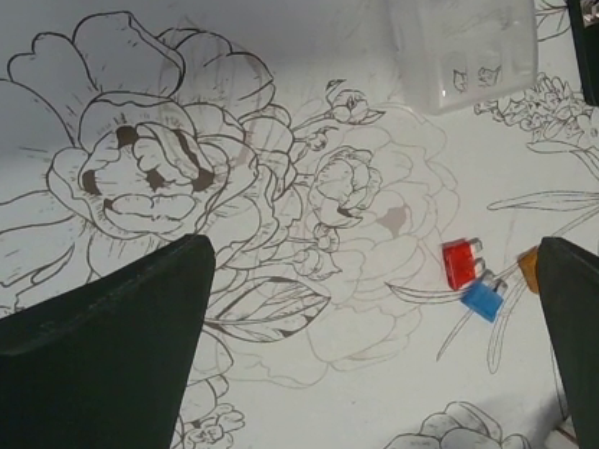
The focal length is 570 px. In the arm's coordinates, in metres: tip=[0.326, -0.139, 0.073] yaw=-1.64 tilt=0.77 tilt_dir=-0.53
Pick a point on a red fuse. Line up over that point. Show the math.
Red fuse: at (465, 264)
Going straight down, the gripper lands at: (289, 193)
Gap right in the image ≈ 0.077 m
Gap up in the image ≈ -0.038 m
Image right, in the arm's axes = (cos(yaw), sin(yaw)) = (cos(-1.64), sin(-1.64)) = (-0.069, -0.998)
Image up, in the arm's axes = (-sin(yaw), cos(yaw)) = (0.998, -0.069)
Move = gap right · image right + gap up · image up = 0.077 · (-0.069, -0.998) + (-0.038) · (0.998, -0.069) = (-0.043, -0.074) m
Goal = tip + move = (0.326, -0.139) + (-0.043, -0.074) = (0.283, -0.213) m
Length of the move = √((-0.043)² + (-0.074)²) = 0.086 m
Lined up already (within 0.02 m)? 0.086 ≥ 0.02, so no
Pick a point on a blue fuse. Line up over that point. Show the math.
Blue fuse: at (484, 292)
Going straight down, the gripper lands at: (289, 193)
Gap right in the image ≈ 0.088 m
Gap up in the image ≈ -0.053 m
Image right, in the arm's axes = (cos(yaw), sin(yaw)) = (cos(-1.64), sin(-1.64)) = (-0.069, -0.998)
Image up, in the arm's axes = (-sin(yaw), cos(yaw)) = (0.998, -0.069)
Move = gap right · image right + gap up · image up = 0.088 · (-0.069, -0.998) + (-0.053) · (0.998, -0.069) = (-0.059, -0.084) m
Goal = tip + move = (0.326, -0.139) + (-0.059, -0.084) = (0.267, -0.223) m
Length of the move = √((-0.059)² + (-0.084)²) = 0.103 m
Lined up already (within 0.02 m)? 0.103 ≥ 0.02, so no
